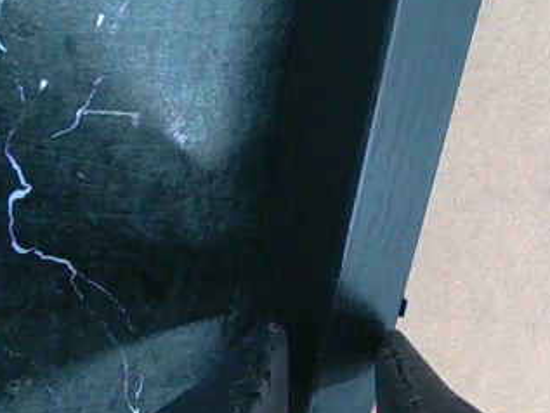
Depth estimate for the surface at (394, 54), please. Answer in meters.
0.119 m

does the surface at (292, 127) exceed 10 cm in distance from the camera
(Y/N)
Y

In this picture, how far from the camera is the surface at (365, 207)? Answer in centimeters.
13.0 cm

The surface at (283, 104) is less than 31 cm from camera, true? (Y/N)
Y

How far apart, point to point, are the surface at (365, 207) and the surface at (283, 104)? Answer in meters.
0.025 m

